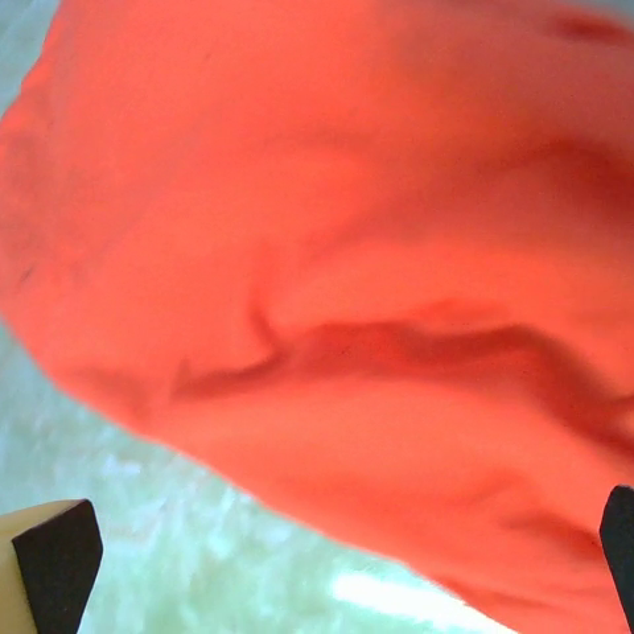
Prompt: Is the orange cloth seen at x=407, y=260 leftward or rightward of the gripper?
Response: right

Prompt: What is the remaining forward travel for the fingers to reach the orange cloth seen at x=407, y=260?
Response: roughly 14 centimetres

